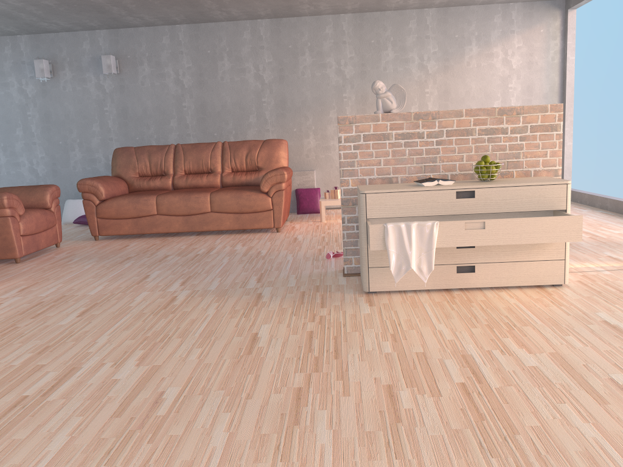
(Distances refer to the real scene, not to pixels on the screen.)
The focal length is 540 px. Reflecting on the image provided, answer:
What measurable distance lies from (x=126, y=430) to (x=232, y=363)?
58cm

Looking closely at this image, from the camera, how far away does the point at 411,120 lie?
343cm

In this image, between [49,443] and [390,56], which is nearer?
[49,443]

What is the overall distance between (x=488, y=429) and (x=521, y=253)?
1.64 meters

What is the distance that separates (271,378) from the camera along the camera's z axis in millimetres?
2108

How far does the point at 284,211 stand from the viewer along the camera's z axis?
562 centimetres

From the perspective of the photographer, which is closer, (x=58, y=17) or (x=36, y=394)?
(x=36, y=394)

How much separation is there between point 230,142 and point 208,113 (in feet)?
3.53

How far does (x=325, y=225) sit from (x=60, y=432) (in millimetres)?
4236

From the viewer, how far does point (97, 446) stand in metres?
1.69

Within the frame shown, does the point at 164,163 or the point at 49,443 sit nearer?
the point at 49,443

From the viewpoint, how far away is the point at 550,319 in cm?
259

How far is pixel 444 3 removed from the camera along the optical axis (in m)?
6.56

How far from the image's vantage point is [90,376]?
2214 millimetres

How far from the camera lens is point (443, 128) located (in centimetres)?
343

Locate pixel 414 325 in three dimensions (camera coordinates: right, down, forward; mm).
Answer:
(501, 444, 2619)

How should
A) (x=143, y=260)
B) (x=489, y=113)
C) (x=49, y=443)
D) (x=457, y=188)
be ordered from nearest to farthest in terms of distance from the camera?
1. (x=49, y=443)
2. (x=457, y=188)
3. (x=489, y=113)
4. (x=143, y=260)

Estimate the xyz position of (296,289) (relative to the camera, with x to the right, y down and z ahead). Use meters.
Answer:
(-0.09, 0.35, 3.37)

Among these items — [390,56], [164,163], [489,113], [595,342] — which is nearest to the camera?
[595,342]

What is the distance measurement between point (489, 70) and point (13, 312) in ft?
19.6

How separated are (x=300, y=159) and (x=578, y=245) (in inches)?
151

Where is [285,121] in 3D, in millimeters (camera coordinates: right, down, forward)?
(-346, -1468, 7056)

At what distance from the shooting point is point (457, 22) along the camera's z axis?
22.2 feet
